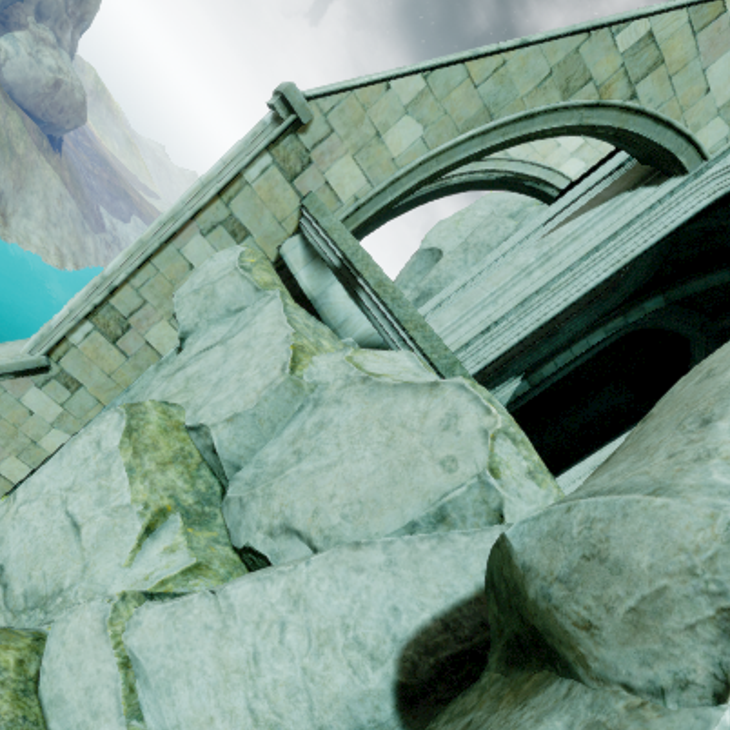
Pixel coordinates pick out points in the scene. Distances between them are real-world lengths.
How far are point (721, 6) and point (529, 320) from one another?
165 inches

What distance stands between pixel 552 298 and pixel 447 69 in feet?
11.6

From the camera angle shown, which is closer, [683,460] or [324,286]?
[683,460]

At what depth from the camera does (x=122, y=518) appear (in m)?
3.62

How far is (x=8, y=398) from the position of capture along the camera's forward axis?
7901 mm

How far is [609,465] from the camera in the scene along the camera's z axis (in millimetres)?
1620

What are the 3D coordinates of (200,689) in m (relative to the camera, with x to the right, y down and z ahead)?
(-0.72, 1.42, 2.30)

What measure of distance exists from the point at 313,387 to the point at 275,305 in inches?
55.7

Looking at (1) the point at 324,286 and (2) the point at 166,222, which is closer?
(1) the point at 324,286

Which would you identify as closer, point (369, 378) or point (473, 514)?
point (473, 514)

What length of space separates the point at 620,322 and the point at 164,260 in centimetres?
1168

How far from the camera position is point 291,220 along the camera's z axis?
8.07 metres

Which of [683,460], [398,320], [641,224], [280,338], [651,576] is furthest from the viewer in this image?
[641,224]

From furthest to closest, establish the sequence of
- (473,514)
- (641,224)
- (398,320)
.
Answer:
(641,224) > (398,320) > (473,514)

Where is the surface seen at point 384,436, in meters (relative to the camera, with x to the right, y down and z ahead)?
(0.10, 0.45, 3.59)

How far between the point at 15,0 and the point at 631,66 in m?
41.6

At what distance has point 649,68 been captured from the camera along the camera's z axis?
8.57 meters

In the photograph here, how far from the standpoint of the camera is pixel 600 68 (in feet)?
27.6

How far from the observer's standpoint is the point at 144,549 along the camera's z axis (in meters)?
3.54

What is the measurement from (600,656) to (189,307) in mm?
5523

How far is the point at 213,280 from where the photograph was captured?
5965 mm

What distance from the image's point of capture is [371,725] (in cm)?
222

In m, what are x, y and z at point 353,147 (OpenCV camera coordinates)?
(-0.22, -2.70, 7.94)
